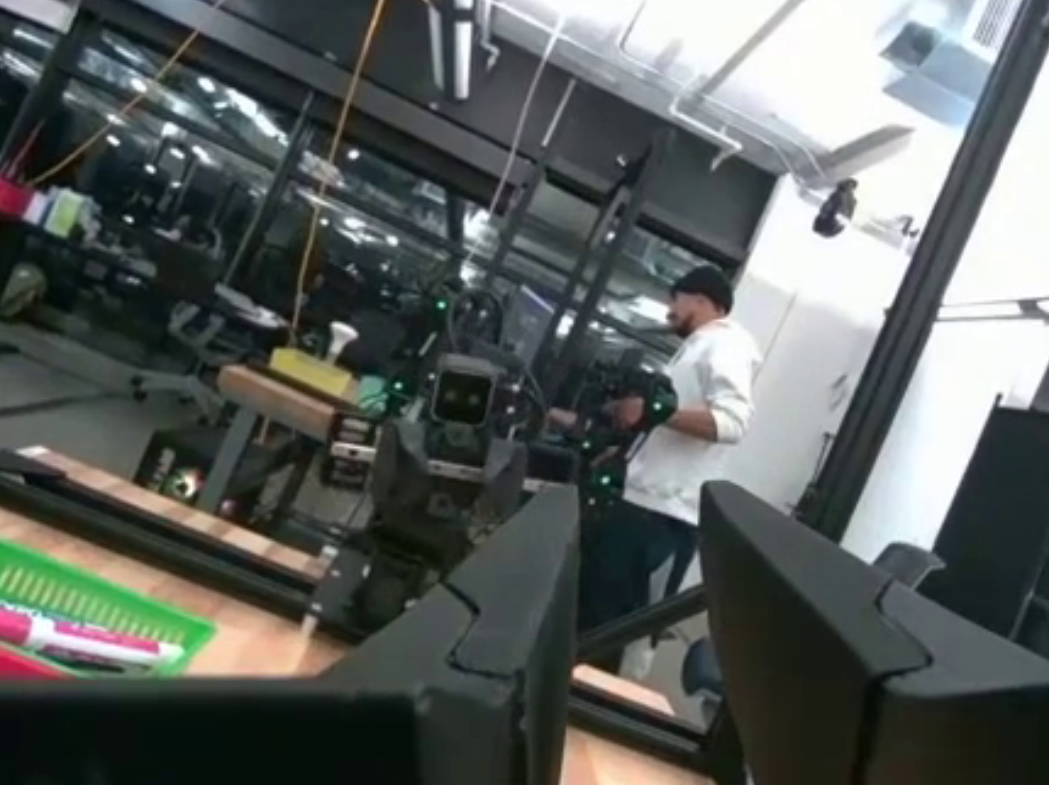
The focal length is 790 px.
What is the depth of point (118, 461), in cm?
334.4
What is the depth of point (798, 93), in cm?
394.4
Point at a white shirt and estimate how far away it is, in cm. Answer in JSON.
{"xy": [711, 369], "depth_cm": 231.3}
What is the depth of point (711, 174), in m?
4.867
